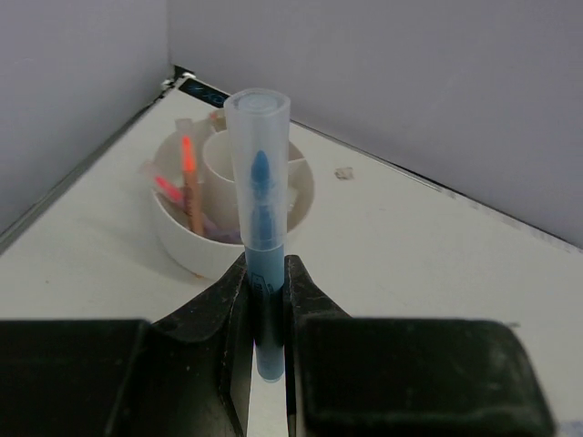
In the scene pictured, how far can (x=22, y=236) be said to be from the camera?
1.104 ft

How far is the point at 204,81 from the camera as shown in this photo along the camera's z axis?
0.55 m

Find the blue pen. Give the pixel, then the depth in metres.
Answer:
[259,182], 0.084 metres

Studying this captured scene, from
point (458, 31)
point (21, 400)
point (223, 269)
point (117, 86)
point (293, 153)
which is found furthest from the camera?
point (117, 86)

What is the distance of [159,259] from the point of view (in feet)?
1.17

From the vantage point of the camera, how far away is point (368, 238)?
437 millimetres

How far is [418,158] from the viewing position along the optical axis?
0.54 m

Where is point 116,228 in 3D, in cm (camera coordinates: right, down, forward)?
(-17.2, 0.7, 36.4)

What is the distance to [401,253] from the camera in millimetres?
438

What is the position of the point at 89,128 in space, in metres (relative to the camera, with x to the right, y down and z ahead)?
(-0.239, -0.114, 0.435)

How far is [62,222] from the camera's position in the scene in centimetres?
35.3

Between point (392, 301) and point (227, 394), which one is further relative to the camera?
point (392, 301)

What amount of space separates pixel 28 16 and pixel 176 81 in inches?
10.96

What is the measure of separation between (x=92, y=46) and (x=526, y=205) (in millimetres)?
612

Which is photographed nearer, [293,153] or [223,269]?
[223,269]

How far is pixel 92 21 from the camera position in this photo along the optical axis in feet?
1.20

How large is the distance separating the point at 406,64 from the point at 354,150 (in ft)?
0.48

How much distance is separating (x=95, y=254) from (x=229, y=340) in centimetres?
31.7
